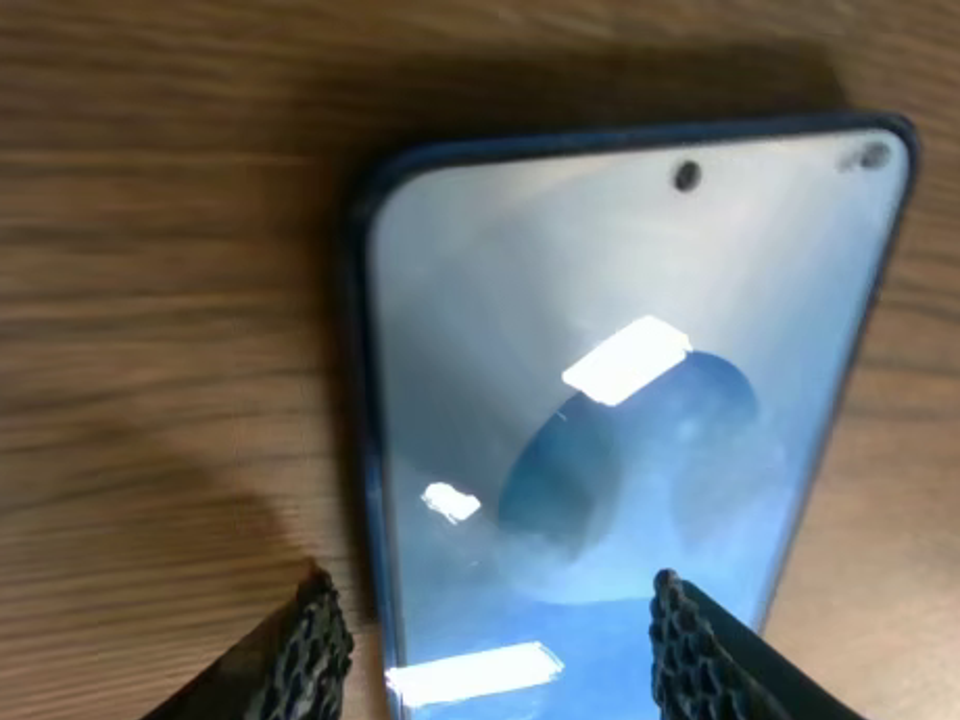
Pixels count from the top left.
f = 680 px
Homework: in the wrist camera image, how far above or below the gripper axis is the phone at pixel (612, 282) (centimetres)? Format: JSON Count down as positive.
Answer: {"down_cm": -4.7}
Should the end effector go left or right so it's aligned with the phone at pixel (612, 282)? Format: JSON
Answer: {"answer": "right"}
